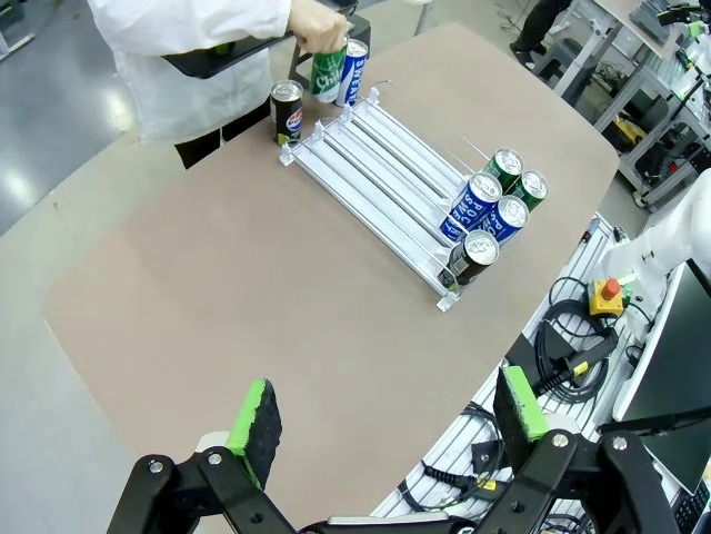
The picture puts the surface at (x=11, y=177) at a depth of one thousand four hundred sixty-six millimetres.
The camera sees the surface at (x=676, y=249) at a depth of six hundred seventy millimetres.
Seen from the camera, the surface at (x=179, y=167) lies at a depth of one thousand six hundred thirty-three millimetres.
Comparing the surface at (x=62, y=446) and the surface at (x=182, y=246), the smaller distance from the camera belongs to the surface at (x=182, y=246).
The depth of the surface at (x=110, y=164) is one thousand five hundred eighty-two millimetres.
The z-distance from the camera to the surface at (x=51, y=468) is one thousand seventy-eight millimetres.
